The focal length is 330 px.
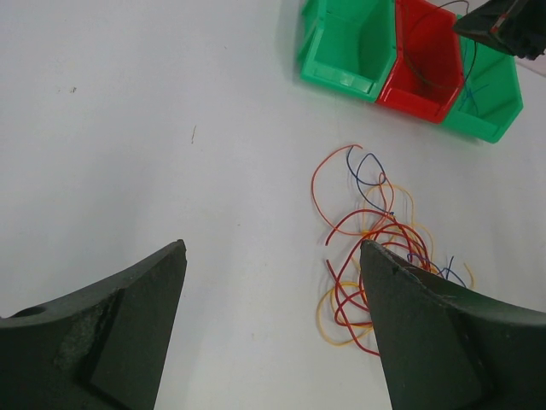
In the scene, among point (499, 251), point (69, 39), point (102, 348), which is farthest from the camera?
point (499, 251)

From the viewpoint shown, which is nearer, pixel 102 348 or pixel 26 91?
pixel 102 348

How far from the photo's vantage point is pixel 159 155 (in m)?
0.387

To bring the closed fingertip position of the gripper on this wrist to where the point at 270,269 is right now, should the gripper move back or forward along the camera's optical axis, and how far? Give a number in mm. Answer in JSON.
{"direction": "forward", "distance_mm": 244}

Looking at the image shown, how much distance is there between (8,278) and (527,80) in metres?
0.934

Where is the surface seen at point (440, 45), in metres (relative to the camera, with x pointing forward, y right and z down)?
(0.542, 0.270, -0.266)

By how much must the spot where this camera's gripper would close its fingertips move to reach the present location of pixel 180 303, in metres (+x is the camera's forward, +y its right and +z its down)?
(0.200, -0.099, 0.083)

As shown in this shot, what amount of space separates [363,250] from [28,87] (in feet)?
1.324

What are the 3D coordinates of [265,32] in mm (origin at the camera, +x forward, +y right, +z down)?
(495, -15, -261)

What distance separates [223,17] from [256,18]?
52 millimetres

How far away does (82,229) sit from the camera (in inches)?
13.29

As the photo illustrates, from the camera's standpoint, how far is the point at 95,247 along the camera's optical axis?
0.337 meters

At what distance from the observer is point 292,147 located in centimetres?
45.2

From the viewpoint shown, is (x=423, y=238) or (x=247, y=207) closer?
(x=247, y=207)

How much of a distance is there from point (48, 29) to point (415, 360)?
0.490 meters

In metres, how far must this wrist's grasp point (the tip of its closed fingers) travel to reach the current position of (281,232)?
0.262

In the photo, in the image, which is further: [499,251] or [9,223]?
[499,251]

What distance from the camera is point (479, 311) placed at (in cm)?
7.0

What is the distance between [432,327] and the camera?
0.082 metres

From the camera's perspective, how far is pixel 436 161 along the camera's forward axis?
538 mm

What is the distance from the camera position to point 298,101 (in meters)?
0.479

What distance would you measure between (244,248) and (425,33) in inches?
18.89

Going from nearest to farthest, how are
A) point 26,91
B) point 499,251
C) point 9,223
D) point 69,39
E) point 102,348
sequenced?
1. point 102,348
2. point 9,223
3. point 26,91
4. point 69,39
5. point 499,251

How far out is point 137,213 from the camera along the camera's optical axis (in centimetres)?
36.0

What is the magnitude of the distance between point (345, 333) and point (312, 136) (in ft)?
0.864

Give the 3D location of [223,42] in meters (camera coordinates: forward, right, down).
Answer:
(0.464, -0.074, -0.232)

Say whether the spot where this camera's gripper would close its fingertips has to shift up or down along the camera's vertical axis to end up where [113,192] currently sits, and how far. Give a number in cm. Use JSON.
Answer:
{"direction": "up", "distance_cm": 3.4}
